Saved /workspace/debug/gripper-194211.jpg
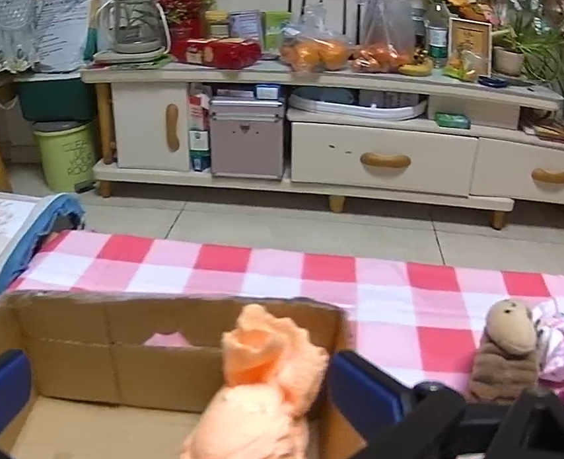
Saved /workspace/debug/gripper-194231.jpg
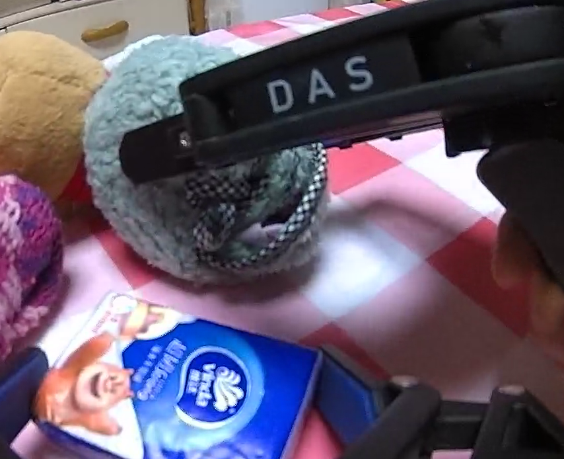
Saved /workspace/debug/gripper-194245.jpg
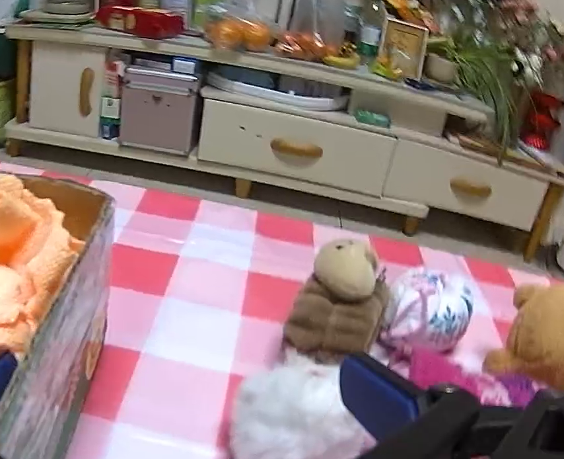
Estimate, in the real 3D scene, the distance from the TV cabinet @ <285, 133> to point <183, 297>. ~98 centimeters.
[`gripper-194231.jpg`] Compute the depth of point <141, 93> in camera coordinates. ~12 centimeters.
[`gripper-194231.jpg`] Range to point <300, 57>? ~7 centimeters.
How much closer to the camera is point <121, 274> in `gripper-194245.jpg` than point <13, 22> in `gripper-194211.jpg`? 86 centimeters.
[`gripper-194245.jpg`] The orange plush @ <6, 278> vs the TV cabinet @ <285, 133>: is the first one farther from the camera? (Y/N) N.
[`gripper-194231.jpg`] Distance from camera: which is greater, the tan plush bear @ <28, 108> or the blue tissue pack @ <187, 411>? The tan plush bear.
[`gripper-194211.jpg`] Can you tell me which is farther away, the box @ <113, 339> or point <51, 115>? Point <51, 115>.
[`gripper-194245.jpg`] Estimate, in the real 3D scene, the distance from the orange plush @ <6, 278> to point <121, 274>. ~14 centimeters.
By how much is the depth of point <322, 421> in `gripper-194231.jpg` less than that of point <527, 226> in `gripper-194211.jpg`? 125 centimeters.
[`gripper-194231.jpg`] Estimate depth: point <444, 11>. ~7 centimeters.
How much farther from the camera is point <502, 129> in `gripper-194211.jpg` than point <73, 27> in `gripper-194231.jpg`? 17 centimeters.
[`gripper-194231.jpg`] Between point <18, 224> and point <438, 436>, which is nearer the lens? Point <438, 436>.
